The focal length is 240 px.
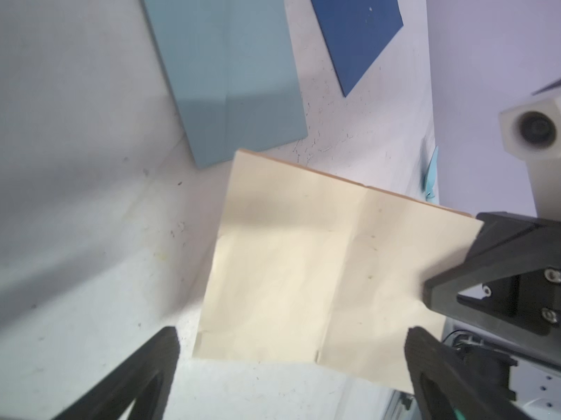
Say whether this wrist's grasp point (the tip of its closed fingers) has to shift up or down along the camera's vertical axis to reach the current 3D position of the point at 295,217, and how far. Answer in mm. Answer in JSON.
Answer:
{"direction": "up", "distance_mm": 45}

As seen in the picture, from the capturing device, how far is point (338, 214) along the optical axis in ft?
0.420

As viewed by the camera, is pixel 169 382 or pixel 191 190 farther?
pixel 191 190

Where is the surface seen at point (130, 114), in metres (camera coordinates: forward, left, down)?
(0.124, 0.075, -0.045)

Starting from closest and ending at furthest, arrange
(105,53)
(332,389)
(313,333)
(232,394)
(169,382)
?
(169,382) → (105,53) → (313,333) → (232,394) → (332,389)

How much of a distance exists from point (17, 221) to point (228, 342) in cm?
10.5

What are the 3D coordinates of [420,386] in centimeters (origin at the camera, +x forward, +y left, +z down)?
(8.3, -5.1, 6.0)

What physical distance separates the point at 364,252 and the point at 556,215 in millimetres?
128

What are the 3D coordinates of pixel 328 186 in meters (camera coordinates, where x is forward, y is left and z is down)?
(0.123, -0.026, -0.012)

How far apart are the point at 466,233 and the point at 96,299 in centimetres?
19.5

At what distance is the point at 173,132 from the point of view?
0.454 ft

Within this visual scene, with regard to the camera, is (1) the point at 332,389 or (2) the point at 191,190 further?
(1) the point at 332,389

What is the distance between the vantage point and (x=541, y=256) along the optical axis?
4.50 inches

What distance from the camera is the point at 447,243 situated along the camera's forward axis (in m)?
0.129

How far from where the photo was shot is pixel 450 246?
129mm

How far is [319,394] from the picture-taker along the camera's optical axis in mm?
243

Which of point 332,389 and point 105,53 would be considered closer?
point 105,53

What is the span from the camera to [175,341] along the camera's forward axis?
0.323 feet

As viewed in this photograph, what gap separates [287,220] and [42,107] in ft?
0.372

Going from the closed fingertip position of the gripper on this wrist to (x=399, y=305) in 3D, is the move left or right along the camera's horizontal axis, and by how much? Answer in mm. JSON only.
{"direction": "right", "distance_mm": 65}

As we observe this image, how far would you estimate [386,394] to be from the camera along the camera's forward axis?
14.37 inches

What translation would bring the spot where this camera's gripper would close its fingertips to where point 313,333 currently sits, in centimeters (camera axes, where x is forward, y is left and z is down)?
(4.8, -1.4, 2.1)

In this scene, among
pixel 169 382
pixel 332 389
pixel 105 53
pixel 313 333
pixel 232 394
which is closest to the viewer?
pixel 169 382

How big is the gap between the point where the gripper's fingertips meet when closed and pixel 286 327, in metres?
0.046

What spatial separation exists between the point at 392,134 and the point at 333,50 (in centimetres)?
16.9

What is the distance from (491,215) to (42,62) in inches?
10.34

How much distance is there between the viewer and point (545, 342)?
0.118 m
